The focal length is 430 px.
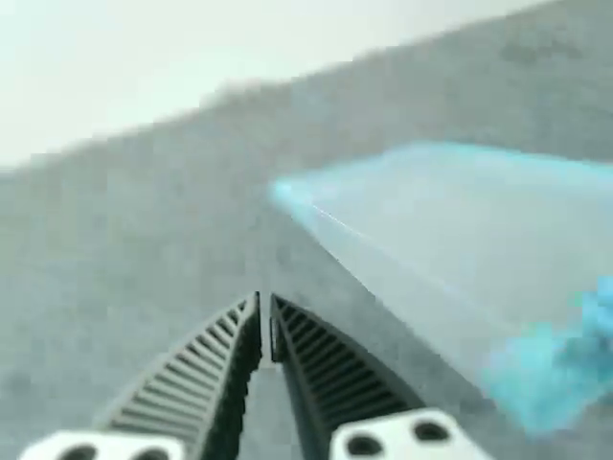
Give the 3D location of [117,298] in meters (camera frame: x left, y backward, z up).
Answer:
(0.116, -0.268, -0.041)

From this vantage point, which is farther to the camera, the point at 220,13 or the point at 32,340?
the point at 220,13

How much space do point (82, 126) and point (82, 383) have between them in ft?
0.92

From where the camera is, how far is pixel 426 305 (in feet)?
0.77

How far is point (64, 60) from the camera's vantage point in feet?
1.23

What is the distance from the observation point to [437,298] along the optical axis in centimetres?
23.6

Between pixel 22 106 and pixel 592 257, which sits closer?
pixel 592 257

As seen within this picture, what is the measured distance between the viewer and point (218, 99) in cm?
41.6

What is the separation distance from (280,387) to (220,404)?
0.430ft

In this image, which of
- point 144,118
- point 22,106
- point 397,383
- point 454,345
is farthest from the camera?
point 144,118

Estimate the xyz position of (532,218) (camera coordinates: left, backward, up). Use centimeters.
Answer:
(-13.7, -26.1, 0.8)

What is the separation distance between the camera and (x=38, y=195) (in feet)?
1.16

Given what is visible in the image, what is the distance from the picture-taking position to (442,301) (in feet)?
0.77

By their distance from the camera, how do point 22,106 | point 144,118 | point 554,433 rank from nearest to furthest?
point 554,433
point 22,106
point 144,118

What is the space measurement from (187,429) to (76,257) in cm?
25.9

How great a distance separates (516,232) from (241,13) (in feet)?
1.02

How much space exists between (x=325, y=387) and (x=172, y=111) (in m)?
0.38

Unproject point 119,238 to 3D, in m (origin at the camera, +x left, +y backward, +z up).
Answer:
(0.130, -0.305, -0.005)

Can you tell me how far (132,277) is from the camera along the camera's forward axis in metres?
0.28

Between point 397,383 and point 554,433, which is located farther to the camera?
point 554,433

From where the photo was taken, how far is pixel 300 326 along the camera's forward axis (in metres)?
0.11

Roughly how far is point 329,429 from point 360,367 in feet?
0.06

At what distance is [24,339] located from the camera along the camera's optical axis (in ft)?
0.83
